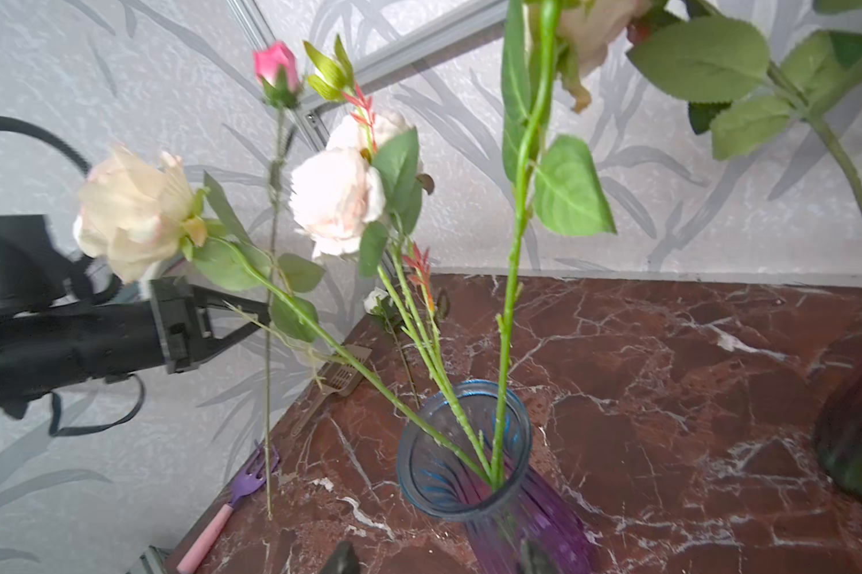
What's the lateral misalignment of the vase at (466, 460) relative to the jaws? Use a full sentence.
Centering the tool tip on the vase at (466, 460) calls for a sideways translation of 31 millimetres right.
Going 70 millimetres along the direction the fingers point: short of the vase at (466, 460) still? (yes/no)
yes
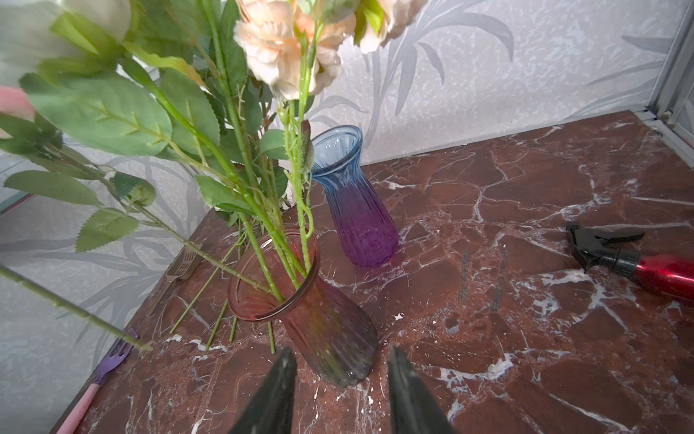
What's the lateral misalignment of the blue-purple vase relative to the jaws? Use a full sentence.
Centering the tool tip on the blue-purple vase calls for a sideways translation of 34 millimetres right.
Going 130 millimetres along the direction the fingers point: short of the blue-purple vase still? (yes/no)
yes
